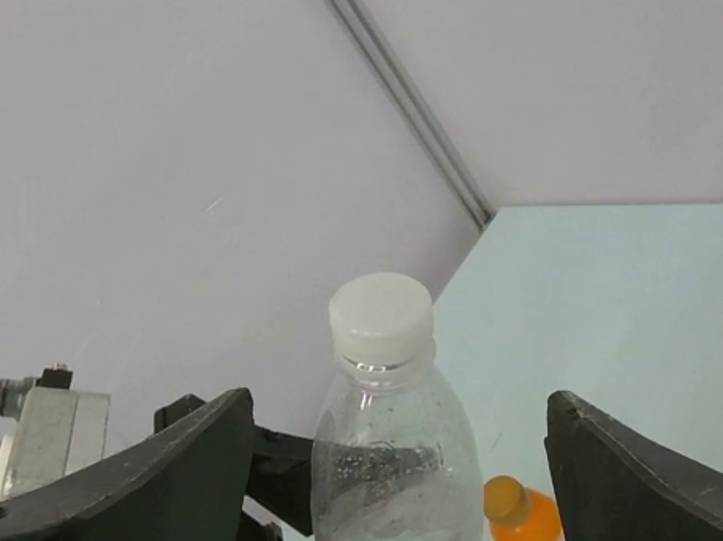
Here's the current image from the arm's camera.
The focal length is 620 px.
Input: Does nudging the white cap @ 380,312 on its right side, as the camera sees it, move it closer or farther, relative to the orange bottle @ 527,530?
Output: farther
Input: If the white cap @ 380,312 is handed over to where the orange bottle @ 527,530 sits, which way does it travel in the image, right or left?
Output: right
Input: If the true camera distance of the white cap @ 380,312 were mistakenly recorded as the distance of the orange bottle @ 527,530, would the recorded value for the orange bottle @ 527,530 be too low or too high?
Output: too low
